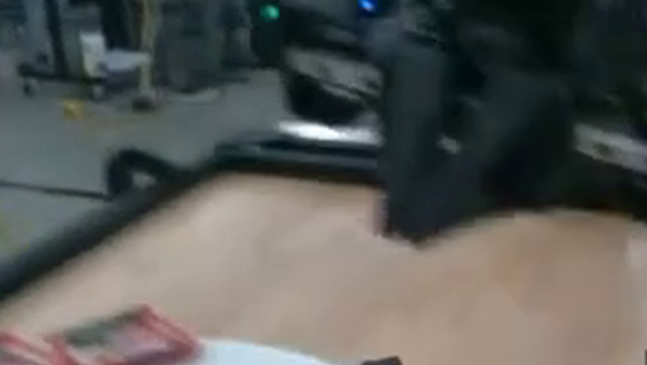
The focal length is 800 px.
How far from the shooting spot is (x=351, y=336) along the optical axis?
490 mm

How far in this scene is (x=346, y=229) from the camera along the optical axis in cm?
64.8

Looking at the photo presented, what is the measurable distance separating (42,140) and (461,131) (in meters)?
3.94

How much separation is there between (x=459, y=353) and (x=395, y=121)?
0.23 m

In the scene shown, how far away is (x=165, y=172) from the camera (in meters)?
0.75

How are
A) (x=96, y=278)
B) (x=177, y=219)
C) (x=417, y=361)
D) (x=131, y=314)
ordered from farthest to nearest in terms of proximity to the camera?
(x=177, y=219), (x=96, y=278), (x=131, y=314), (x=417, y=361)

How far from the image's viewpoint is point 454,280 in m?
0.55

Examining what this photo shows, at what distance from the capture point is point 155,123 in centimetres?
421.8

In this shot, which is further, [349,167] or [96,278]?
[349,167]

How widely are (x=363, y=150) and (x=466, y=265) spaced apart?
0.24m

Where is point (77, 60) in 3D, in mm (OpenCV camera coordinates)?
(-1422, -711, 4994)

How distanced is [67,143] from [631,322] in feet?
12.35

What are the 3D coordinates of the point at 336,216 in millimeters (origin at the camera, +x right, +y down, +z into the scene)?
(14, 30, 679)

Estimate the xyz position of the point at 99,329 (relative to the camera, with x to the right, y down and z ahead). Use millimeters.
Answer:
(-134, 90, 503)

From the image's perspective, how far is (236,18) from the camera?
5.24 meters

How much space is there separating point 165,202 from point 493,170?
19.14 inches

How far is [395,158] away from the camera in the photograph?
0.28 m

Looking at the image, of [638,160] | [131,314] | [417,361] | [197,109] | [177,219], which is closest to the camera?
[638,160]

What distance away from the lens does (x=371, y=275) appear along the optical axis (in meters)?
0.57

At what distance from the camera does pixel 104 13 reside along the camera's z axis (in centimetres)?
501.0

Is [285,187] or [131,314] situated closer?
[131,314]

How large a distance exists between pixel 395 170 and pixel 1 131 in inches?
166.74

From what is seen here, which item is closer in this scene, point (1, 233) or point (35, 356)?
point (35, 356)
